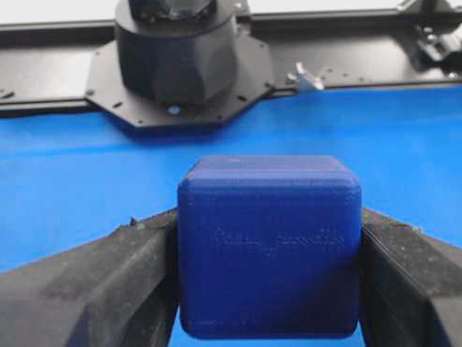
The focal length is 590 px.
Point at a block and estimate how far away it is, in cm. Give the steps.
Pixel: (270, 248)
Endpoints: (178, 247), (358, 247)
Size in pixels = 358 - 178 = 180 px
Actual size ≈ 4.2 cm
Distance = focal length * actual size / size in pixels = 590 * 4.2 / 180 = 13.8 cm
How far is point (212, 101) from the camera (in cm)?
59.9
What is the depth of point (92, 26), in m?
0.726
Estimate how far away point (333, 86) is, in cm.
64.2
